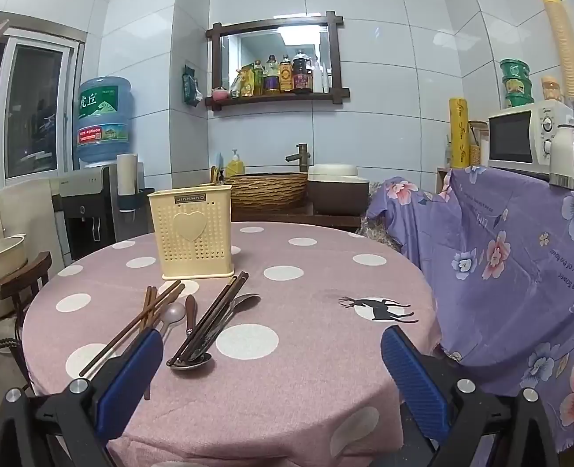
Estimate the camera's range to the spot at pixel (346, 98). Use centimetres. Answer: About 129.3cm
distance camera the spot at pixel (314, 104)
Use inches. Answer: About 52.3in
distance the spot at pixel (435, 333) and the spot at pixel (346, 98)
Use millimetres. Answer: About 1302mm
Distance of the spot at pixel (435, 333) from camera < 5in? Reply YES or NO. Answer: NO
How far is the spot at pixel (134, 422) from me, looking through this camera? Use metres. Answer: About 0.159m
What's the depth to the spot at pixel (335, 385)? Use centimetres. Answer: About 22.0cm
